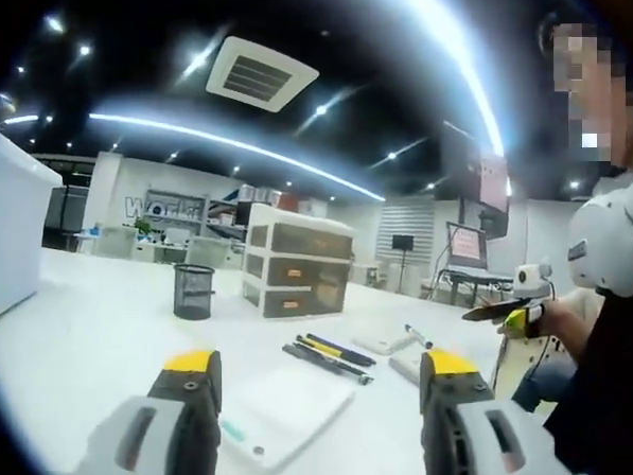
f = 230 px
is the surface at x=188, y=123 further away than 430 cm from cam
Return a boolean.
false
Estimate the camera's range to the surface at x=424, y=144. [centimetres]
Looks like 305.6 cm.
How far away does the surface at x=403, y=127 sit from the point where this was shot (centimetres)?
It's 276.5 cm away.
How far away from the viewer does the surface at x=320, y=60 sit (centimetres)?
About 181.6 cm.
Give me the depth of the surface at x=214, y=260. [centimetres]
Close to 205.1 cm.
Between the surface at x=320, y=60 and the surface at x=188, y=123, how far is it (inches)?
About 98.7 in, straight-line.
